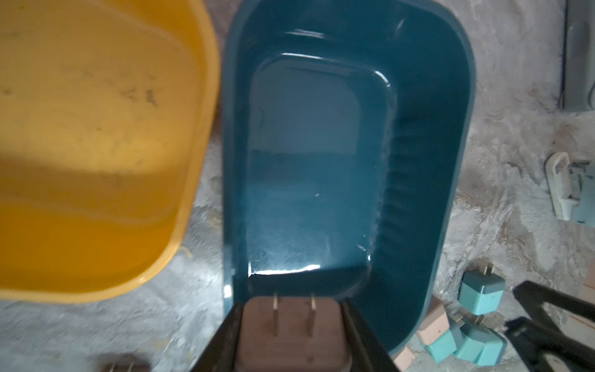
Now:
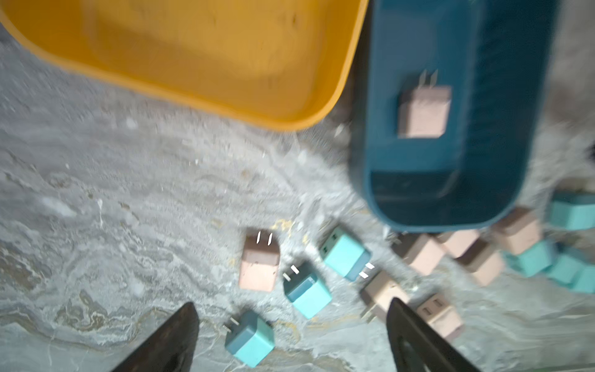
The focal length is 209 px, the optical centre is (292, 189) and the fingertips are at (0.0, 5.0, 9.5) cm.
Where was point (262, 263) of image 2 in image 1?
out of view
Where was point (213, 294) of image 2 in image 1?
out of view
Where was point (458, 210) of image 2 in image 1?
[369, 319]
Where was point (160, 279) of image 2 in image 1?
out of view
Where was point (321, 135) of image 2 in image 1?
[204, 237]
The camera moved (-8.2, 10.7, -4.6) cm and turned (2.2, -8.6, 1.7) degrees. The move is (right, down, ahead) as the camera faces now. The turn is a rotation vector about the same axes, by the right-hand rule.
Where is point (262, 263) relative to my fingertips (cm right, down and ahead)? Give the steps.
Same point in image 1: out of view, so can't triangulate
Depth by eye ≈ 23.1 cm
Right of the camera ≈ -3.3 cm
Down from the camera ≈ 7.7 cm
From the fingertips = (right, down, depth) − fingertips = (-3.3, 7.7, 23.1) − (0.0, 5.0, 9.5) = (-3.3, 2.7, 13.6) cm
Is that point where the fingertips would close? no
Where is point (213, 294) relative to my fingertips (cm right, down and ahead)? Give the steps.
Same point in image 1: out of view, so can't triangulate
Depth by eye ≈ 25.6 cm
Right of the camera ≈ -9.7 cm
Down from the camera ≈ 12.0 cm
From the fingertips = (right, down, depth) − fingertips = (-9.7, 12.0, 25.6) − (0.0, 5.0, 9.5) = (-9.7, 7.0, 16.1) cm
Is that point where the fingertips would close? no
